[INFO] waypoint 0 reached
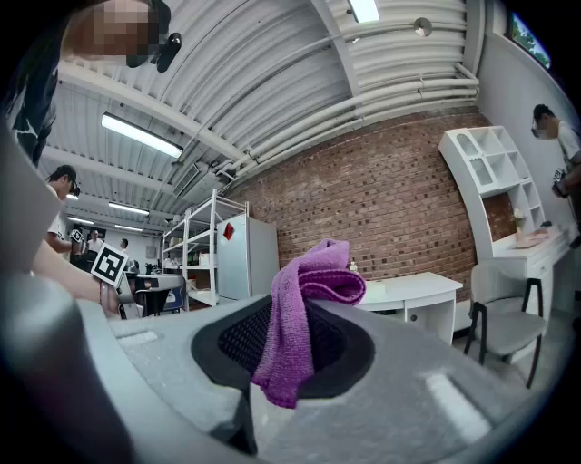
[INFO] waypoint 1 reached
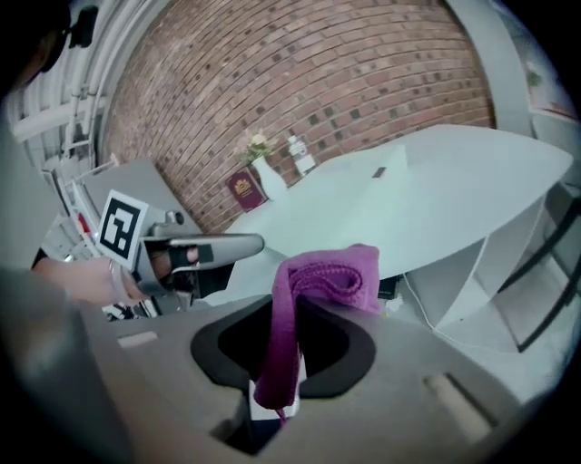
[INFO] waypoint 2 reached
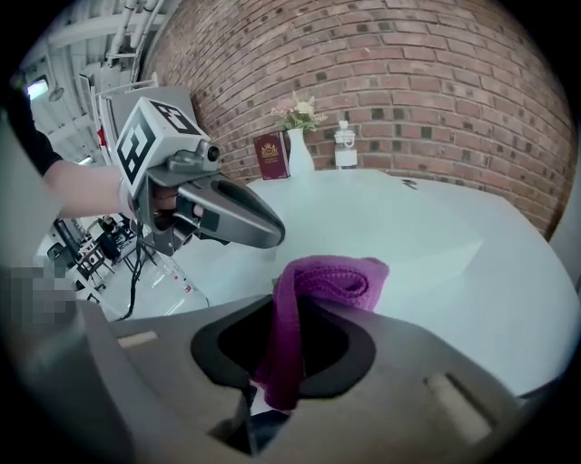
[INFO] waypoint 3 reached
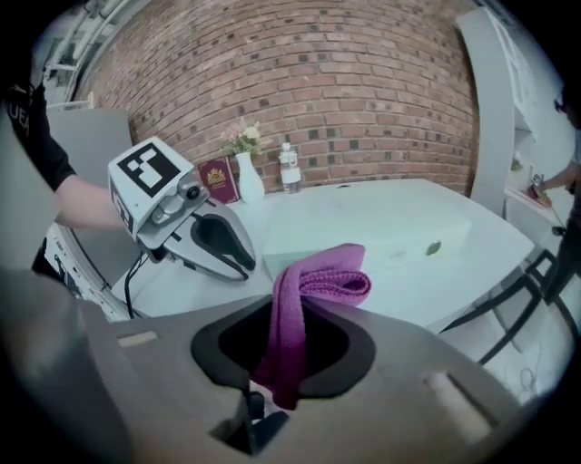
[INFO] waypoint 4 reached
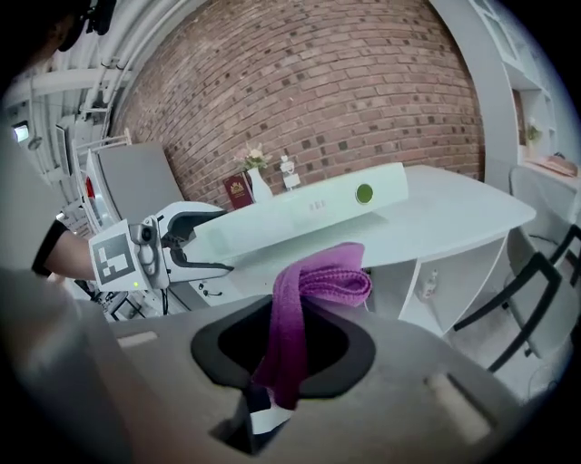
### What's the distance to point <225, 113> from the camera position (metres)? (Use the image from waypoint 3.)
0.48 metres

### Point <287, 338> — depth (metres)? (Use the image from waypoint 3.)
0.07 metres

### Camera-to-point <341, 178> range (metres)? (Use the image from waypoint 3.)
0.61 metres

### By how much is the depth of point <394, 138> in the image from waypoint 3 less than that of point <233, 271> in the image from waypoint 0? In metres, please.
0.80 metres

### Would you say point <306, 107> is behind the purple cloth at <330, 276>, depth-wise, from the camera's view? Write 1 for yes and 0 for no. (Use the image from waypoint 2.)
1

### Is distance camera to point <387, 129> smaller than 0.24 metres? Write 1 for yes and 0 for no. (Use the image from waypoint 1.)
0

